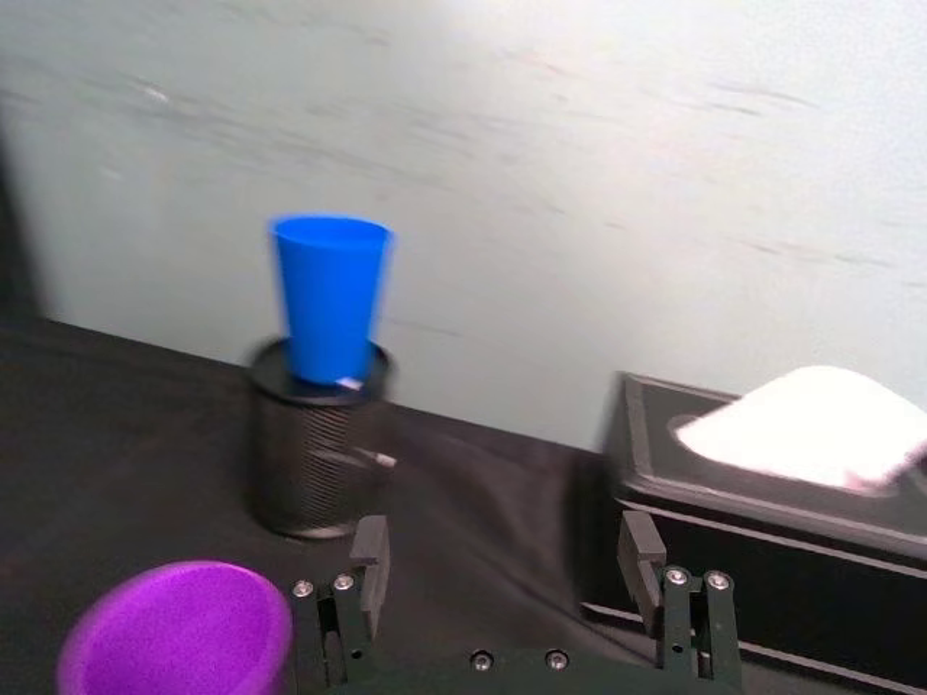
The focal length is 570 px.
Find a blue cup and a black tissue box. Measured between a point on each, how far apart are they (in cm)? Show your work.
Blue cup: pixel (333, 257), depth ≈ 27.5 cm
Black tissue box: pixel (826, 563), depth ≈ 26.6 cm
Gap in the image plane ≈ 27.5 cm
Depth gap = 27.5 − 26.6 = 0.9 cm
Distance = √(gap in the image plane² + depth gap²) = √(27.5² + 0.9²) = 27.5 cm
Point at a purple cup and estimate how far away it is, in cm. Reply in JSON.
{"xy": [168, 640], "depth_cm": 20.1}
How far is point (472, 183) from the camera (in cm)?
65.9
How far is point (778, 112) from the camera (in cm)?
55.4
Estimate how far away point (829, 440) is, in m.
0.297
